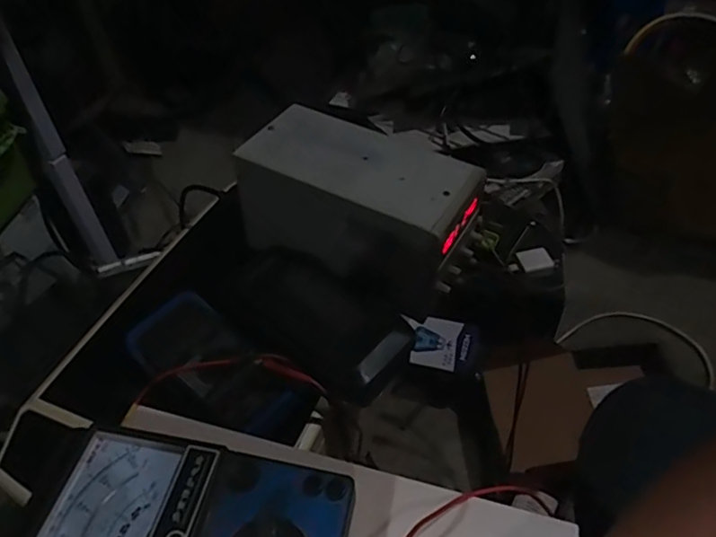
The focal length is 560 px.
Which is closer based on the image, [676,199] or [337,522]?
[337,522]

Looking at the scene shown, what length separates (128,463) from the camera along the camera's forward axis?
32.9cm

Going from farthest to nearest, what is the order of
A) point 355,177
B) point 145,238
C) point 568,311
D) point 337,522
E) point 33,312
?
point 145,238 > point 568,311 > point 33,312 > point 355,177 > point 337,522

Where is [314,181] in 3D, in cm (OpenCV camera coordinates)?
(-4.6, -9.3, 60.0)

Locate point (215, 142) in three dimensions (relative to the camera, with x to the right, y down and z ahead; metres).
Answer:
(-0.374, -0.331, 1.474)

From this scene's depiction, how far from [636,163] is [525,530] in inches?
37.83

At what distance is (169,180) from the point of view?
144.6cm

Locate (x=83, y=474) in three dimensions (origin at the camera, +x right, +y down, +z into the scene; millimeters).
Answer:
(-158, 119, 325)

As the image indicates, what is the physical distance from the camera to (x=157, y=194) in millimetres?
1385

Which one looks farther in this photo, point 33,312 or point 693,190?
point 693,190

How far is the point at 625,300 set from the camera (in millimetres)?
1027

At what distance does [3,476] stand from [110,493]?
14.24 inches

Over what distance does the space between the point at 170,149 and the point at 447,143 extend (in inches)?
31.82

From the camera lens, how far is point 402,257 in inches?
23.11

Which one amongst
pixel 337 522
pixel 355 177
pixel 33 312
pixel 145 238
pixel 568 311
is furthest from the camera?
pixel 145 238

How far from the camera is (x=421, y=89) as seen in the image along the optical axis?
101.1 cm

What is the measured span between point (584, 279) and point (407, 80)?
0.494 m

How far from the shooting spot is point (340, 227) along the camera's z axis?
2.004ft

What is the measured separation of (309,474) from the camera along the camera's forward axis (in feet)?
1.053

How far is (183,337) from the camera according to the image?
2.017 feet

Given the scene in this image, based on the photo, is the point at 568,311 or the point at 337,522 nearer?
the point at 337,522

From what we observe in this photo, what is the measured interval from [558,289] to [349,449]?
1.461 ft

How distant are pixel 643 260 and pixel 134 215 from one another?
1.097 meters
